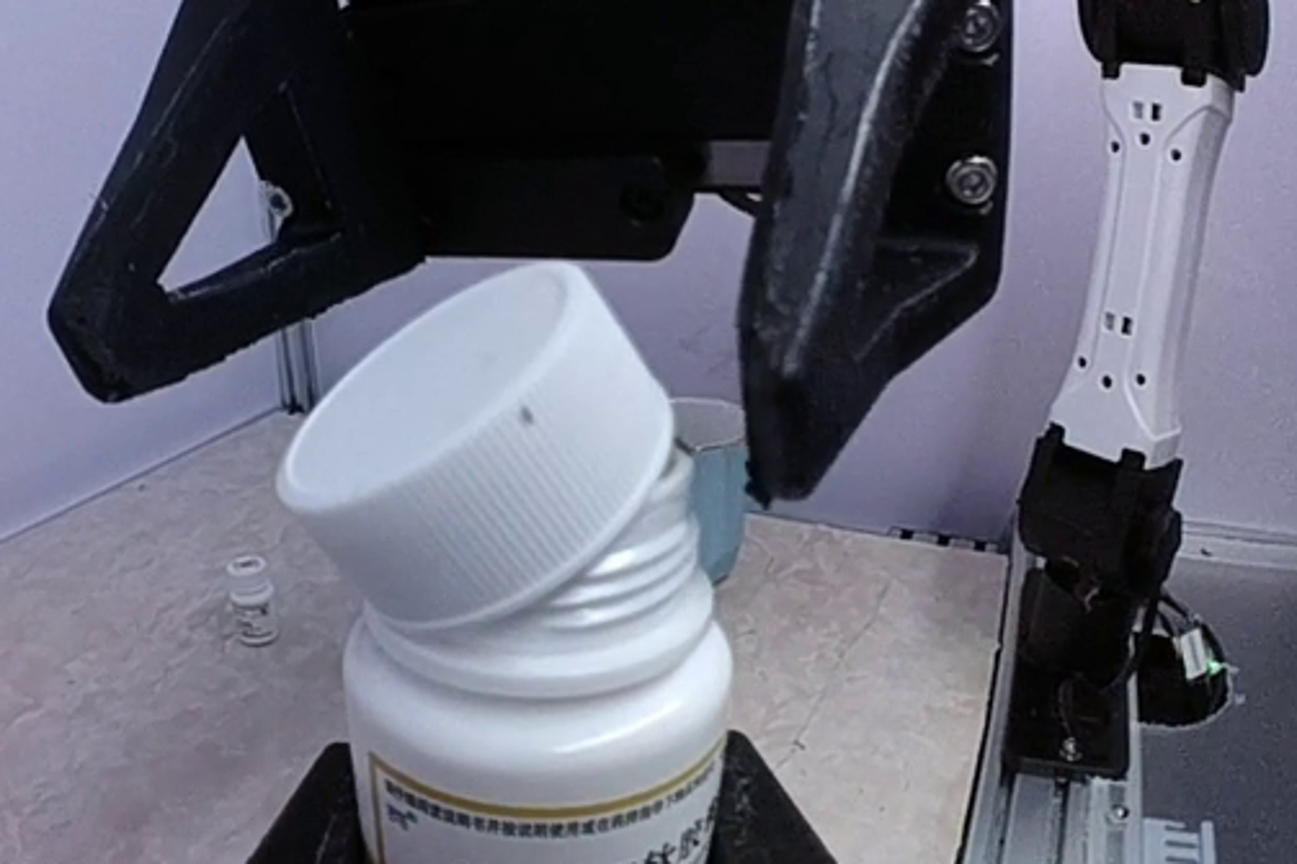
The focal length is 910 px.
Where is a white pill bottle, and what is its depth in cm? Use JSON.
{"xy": [493, 478], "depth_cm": 5.8}
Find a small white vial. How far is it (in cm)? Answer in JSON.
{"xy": [251, 597], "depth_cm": 52.7}
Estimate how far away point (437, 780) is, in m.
0.062
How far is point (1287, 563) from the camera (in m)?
0.487
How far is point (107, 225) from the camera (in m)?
0.104
